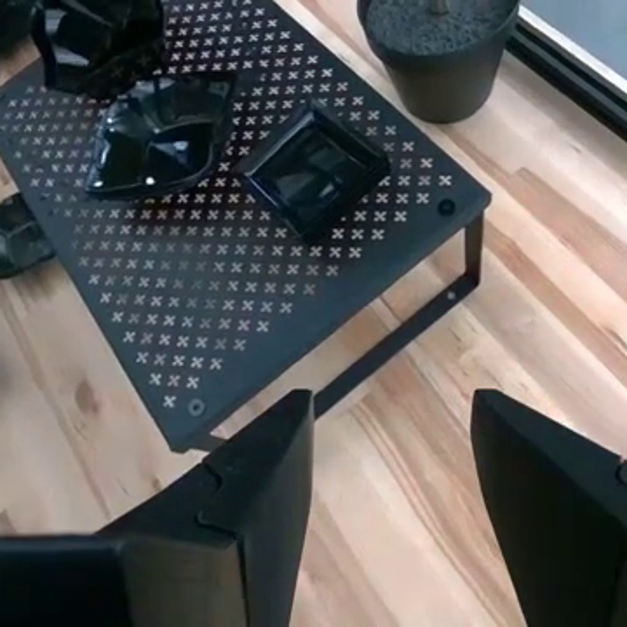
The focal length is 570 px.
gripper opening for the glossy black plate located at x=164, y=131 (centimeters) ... 7.8
